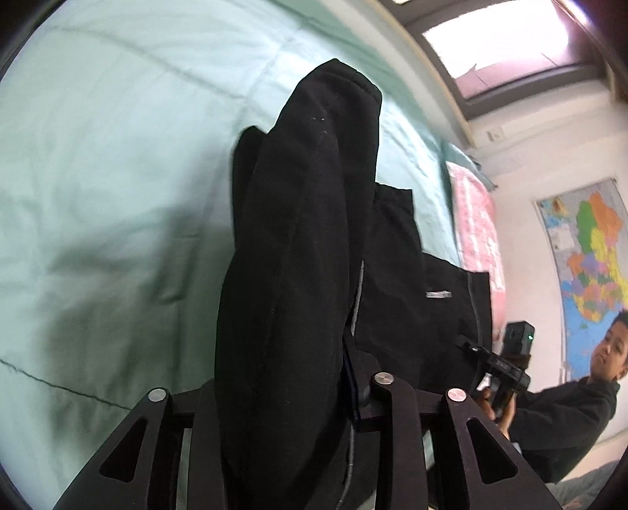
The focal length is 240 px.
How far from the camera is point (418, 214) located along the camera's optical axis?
0.58 metres

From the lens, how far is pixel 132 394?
0.11 metres

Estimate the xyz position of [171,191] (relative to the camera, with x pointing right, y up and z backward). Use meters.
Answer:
(-0.112, 0.062, -0.166)

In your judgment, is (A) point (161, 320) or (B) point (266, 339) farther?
(A) point (161, 320)

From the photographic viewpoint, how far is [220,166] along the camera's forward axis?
205 millimetres

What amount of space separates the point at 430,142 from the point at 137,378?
103.5 centimetres

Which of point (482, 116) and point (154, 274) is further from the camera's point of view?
point (482, 116)

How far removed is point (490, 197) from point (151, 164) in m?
1.13

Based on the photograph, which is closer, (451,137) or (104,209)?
(104,209)

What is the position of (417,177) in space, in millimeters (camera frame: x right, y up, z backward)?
(334, 280, -659)

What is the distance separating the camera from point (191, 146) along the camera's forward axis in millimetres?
186

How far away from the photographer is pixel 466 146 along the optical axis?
856 mm

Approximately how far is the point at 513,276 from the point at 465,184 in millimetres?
476

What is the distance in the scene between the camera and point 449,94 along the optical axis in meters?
0.63

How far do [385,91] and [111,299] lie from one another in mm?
852

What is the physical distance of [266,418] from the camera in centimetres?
5.5

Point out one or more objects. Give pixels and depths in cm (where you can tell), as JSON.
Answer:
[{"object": "pink cloth", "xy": [475, 220], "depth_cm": 73.1}, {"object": "person", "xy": [569, 396]}, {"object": "large black garment", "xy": [291, 275]}, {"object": "pale green bed", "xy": [98, 177]}, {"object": "coloured map", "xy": [589, 267]}]

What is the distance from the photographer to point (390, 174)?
1.667 ft
